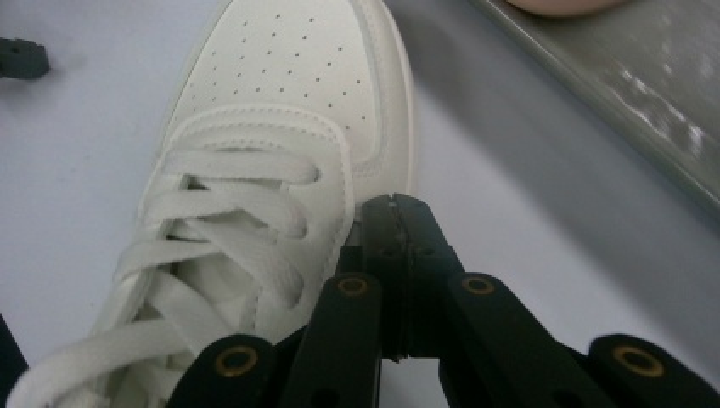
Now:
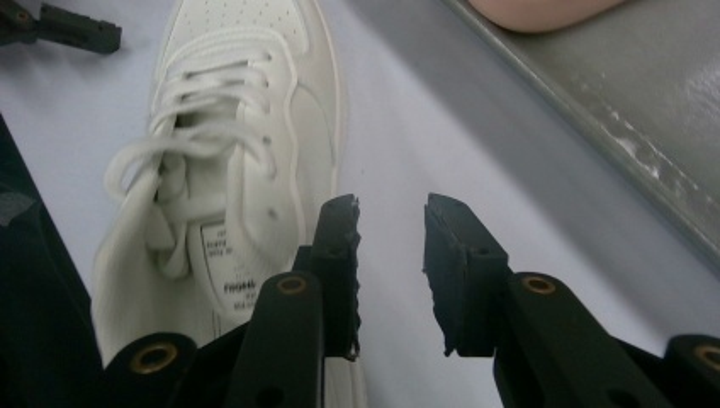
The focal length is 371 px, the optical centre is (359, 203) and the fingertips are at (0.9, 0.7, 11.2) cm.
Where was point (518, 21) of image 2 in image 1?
[545, 5]
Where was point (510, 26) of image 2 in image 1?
[536, 10]
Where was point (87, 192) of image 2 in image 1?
[27, 255]
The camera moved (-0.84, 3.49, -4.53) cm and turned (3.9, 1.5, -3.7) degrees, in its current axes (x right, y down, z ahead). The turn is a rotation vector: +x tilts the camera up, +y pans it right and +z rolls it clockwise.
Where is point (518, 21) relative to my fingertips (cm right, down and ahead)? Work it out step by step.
In image 1: (545, 5)
Lens distortion: small
Corrected for the turn = (545, 5) rotated by (-3.9, -1.5, 3.7) degrees = (538, 50)
Parallax in y = 50 − 21 = 29 px
Pixels from centre = 50 − 203 = -153 px
Depth = (focal length × move down − pixels from centre × move ahead) / parallax = (371 × 3.49 − (-153) × (-4.53)) / 29 = (1294.79 − 693.09) / 29 = 601.7 / 29 = 20.7 cm
Right of the camera ≈ 9.0 cm
Down from the camera ≈ -10.2 cm
From the fingertips = (right, down, depth) − fingertips = (9.0, -10.2, 20.7) − (0.9, 0.7, 11.2) = (8.1, -10.9, 9.5) cm
Between the fingers? no
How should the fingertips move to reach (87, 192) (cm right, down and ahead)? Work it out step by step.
In image 1: (27, 255)
Lens distortion: small
Corrected for the turn = (27, 255) rotated by (-3.9, -1.5, 3.7) degrees = (2, 260)
Parallax in x = 2 − 87 = -85 px
Pixels from centre = 2 − 359 = -357 px
Depth = (focal length × move right − pixels from centre × move ahead) / parallax = (371 × (-0.84) − (-357) × (-4.53)) / (-85) = (-311.64 − 1617.21) / (-85) = -1928.85 / (-85) = 22.7 cm
Right of the camera ≈ -16.8 cm
Down from the camera ≈ -0.7 cm
From the fingertips = (right, down, depth) − fingertips = (-16.8, -0.7, 22.7) − (0.9, 0.7, 11.2) = (-17.7, -1.4, 11.5) cm
Between the fingers? no
